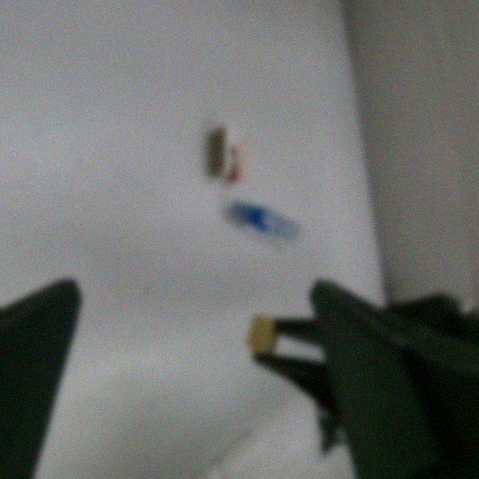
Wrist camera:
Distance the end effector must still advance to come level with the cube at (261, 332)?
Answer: About 36 millimetres
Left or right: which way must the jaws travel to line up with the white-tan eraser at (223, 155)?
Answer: Right
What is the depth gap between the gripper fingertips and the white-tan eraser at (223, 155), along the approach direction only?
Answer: About 278 millimetres
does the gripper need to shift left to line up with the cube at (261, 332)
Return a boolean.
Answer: False
